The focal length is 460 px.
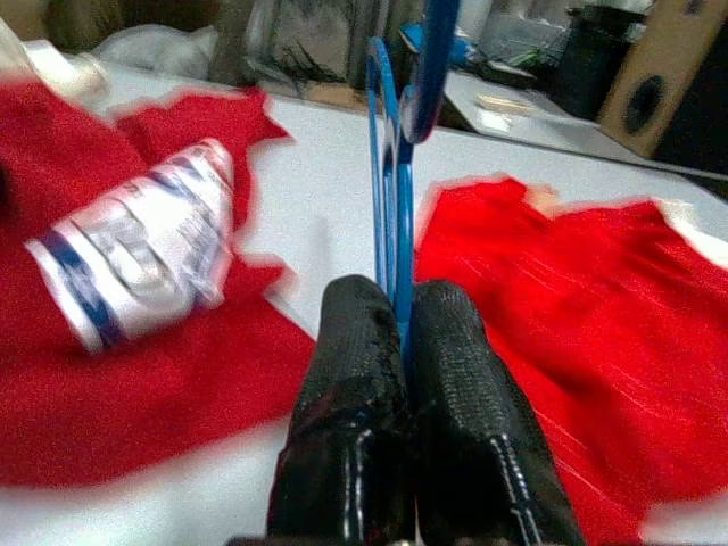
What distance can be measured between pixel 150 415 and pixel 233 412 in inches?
1.45

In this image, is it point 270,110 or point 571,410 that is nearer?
point 571,410

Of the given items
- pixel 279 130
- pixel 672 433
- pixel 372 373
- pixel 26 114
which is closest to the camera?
pixel 372 373

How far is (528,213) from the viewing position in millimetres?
400

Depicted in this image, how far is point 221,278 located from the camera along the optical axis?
268 mm

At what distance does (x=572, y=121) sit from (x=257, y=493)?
1101 mm

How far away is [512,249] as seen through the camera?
13.96 inches

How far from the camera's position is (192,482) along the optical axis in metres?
0.19

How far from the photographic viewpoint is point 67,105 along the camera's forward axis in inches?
13.20

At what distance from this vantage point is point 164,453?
19.1 cm

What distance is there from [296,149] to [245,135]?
90mm

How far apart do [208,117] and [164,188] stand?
23.6 cm

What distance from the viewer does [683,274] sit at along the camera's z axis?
1.077 feet

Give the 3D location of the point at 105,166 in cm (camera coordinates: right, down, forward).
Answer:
(-15.7, -6.3, 28.5)

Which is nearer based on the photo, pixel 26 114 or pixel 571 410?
pixel 571 410

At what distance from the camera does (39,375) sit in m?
0.18

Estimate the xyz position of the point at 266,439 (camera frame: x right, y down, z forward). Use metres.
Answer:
(-0.043, 0.079, 0.214)

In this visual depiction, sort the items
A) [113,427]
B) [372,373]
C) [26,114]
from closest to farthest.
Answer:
[372,373], [113,427], [26,114]

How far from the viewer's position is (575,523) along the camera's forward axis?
2.14 inches

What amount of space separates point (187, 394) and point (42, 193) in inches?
4.71

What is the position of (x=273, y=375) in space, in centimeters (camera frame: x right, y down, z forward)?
(-4.4, 5.4, 23.5)

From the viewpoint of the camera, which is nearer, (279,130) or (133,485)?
(133,485)

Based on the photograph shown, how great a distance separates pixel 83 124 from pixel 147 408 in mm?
222
